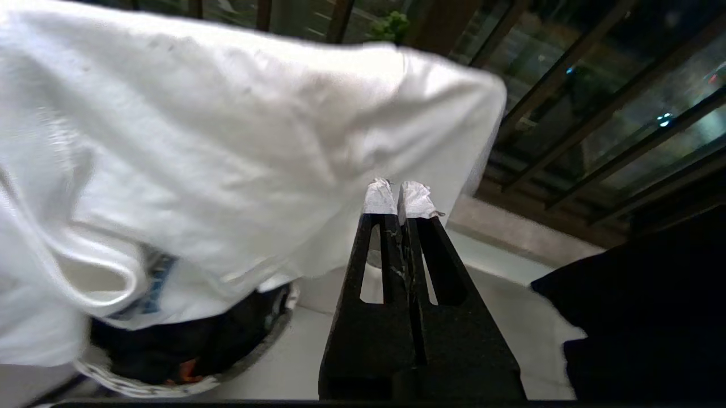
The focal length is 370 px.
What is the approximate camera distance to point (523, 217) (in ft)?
2.82

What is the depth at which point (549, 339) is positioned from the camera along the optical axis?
1015 millimetres

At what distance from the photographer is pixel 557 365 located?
984 mm

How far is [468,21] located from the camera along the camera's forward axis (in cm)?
60.9

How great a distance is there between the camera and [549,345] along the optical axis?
1005 millimetres

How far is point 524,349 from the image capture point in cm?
97.9

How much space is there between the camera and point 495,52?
2.092ft

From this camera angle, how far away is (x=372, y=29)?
680 mm

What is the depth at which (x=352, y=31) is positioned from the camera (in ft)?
2.24
